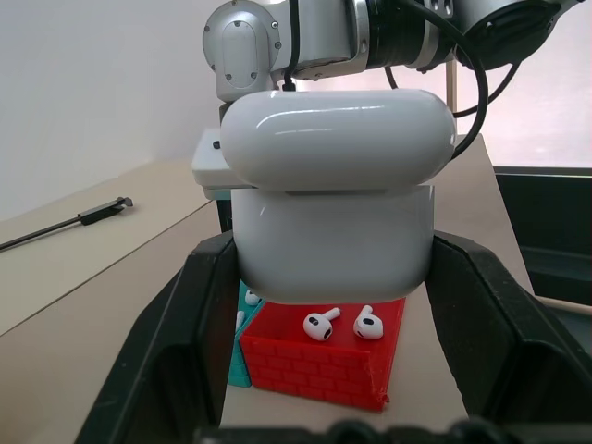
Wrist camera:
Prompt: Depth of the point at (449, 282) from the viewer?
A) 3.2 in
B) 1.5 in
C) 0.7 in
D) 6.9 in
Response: A

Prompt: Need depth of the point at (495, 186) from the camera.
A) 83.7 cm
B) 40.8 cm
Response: B

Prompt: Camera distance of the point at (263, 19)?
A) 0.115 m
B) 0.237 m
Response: B

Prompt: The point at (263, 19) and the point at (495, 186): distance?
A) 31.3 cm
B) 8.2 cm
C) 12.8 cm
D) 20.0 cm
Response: A

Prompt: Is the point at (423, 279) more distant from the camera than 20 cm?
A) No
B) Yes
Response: A

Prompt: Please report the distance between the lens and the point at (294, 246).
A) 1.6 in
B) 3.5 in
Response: B

